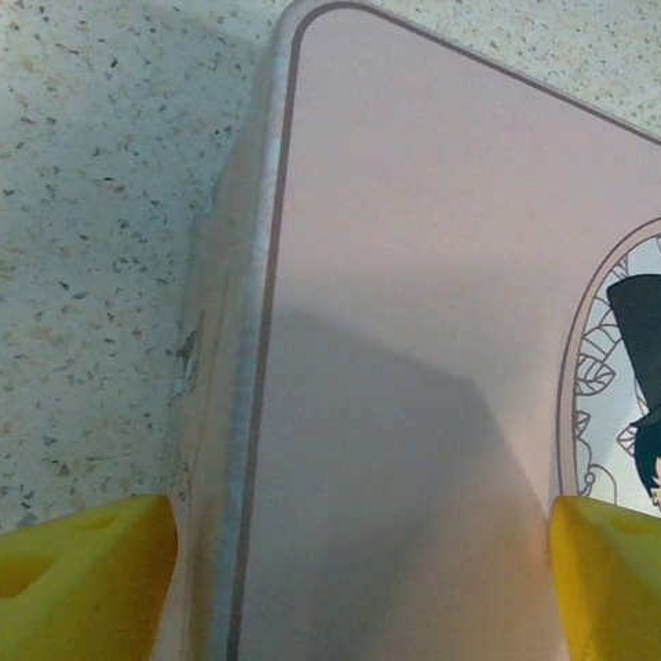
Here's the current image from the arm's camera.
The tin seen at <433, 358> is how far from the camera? It's 3.6 inches away.
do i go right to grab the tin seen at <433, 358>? Yes.
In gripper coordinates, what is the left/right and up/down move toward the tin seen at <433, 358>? Move the gripper 0.5 inches right and 1.1 inches up.
